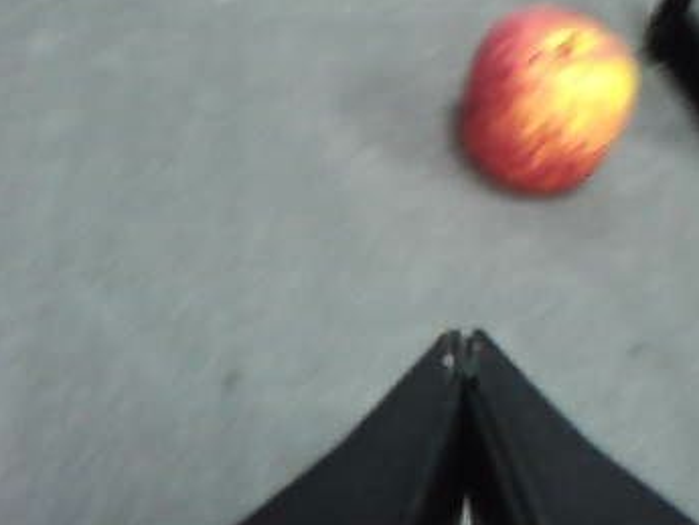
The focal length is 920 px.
the spot at column 51, row 3 observed depth: 0.454 m
the spot at column 248, row 432 depth from viewpoint: 0.287 m
farther object (the spot at column 598, row 410 | the spot at column 448, row 394): the spot at column 598, row 410
